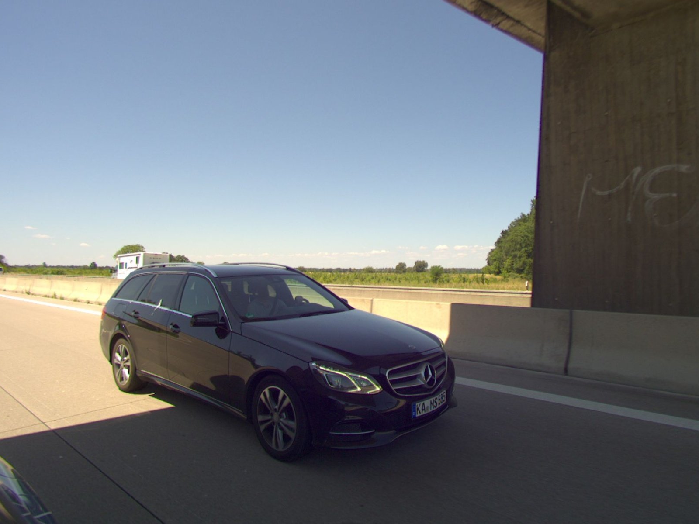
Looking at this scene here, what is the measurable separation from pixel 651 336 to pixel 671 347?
0.23m

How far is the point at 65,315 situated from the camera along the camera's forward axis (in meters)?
13.7

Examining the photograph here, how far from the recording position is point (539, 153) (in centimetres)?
694

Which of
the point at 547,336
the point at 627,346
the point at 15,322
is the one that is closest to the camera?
the point at 627,346

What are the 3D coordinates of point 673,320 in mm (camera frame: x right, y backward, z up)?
(3870, -5174, -676)

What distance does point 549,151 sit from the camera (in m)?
6.86

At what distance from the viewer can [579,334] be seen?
5838 mm

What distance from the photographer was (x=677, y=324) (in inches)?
202

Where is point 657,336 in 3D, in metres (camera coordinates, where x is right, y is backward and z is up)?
(3.74, -5.27, -0.88)

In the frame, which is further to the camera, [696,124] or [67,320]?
[67,320]

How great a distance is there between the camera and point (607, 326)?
5.62 m

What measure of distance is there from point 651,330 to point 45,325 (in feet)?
42.5

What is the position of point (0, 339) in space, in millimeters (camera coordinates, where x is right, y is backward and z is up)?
(-7333, -9232, -1574)

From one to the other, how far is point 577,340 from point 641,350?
71cm

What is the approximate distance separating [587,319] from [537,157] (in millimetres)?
2664

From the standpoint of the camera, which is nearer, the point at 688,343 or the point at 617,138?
the point at 688,343

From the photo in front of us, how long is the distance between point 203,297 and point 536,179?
5.59m

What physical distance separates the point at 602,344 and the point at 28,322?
1391cm

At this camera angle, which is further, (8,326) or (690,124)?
(8,326)

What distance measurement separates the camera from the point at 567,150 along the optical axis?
6690 mm

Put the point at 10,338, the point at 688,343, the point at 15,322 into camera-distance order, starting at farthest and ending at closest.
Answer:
the point at 15,322, the point at 10,338, the point at 688,343

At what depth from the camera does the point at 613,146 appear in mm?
6294

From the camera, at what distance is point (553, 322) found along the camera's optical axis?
19.9 ft
